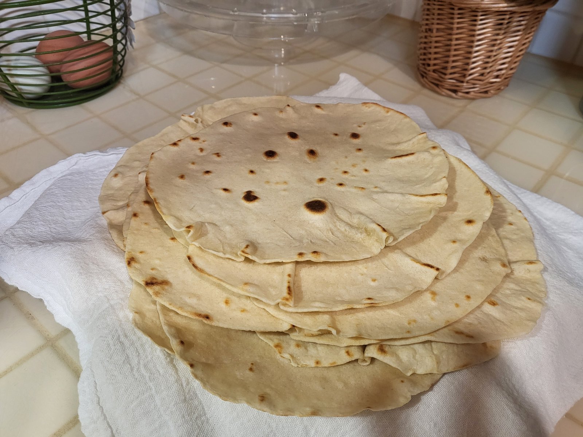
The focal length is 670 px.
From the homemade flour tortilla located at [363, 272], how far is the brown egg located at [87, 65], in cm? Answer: 42.1 cm.
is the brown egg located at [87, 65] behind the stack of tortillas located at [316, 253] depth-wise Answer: Yes.
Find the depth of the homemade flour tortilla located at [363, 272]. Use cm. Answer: 40.9 cm.
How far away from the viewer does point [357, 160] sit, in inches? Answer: 18.6 in.
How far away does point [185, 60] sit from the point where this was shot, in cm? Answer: 81.6 cm.
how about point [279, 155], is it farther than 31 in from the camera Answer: No.
